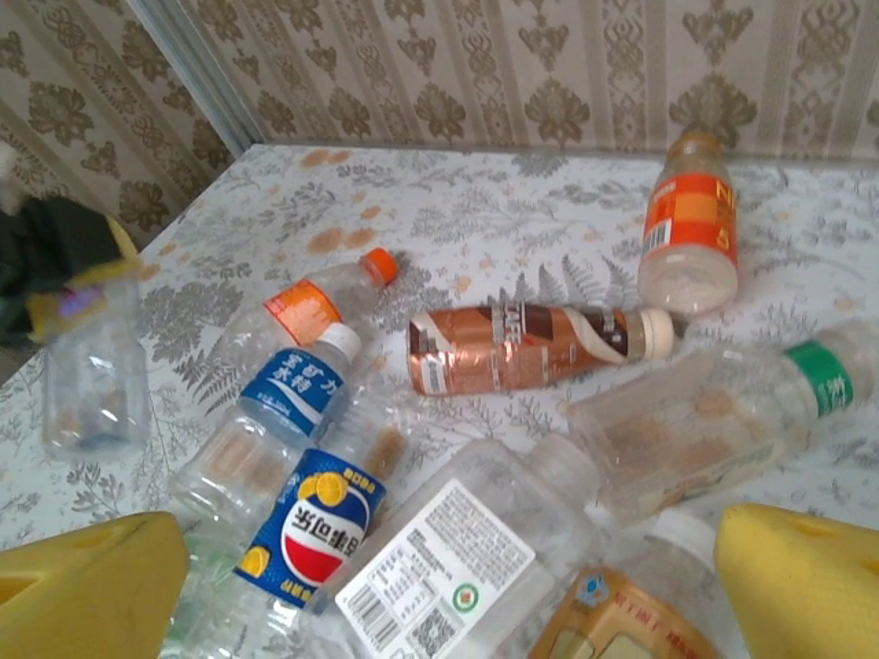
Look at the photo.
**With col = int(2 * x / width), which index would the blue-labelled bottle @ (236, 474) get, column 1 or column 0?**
Column 0

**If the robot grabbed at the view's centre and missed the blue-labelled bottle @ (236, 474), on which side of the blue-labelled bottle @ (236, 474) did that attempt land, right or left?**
Right

